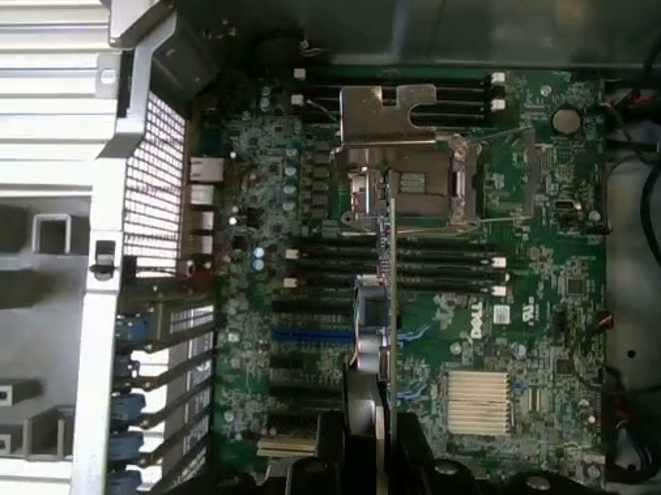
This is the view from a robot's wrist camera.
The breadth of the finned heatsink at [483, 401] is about 2 in.
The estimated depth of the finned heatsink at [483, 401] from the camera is 15 in.
